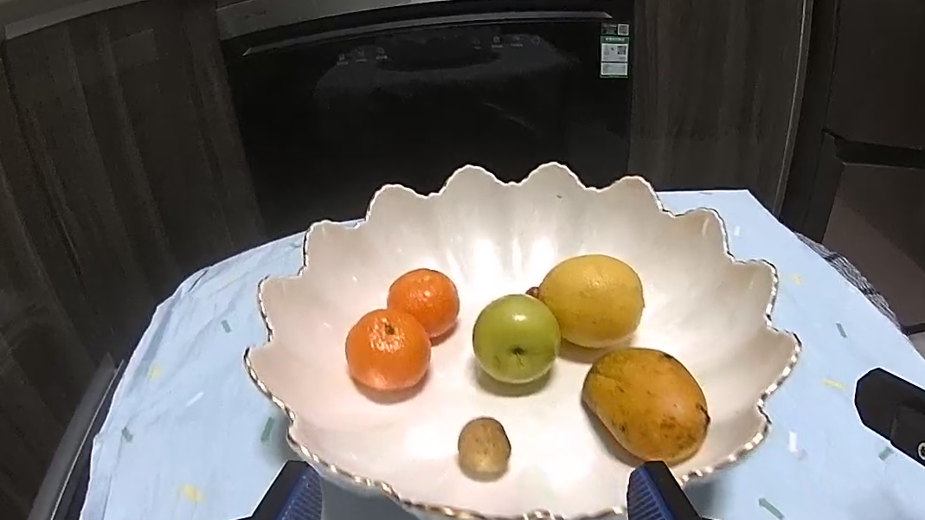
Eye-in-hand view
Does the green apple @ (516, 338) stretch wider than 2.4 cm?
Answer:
Yes.
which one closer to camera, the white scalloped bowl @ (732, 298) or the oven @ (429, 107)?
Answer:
The white scalloped bowl is in front.
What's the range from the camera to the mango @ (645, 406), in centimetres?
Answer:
Its depth is about 23.3 cm.
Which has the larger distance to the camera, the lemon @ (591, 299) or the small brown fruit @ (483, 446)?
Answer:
The lemon is further.
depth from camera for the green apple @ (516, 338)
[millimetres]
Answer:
It's about 275 mm away.
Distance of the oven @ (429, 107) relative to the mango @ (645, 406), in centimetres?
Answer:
approx 62.0 cm
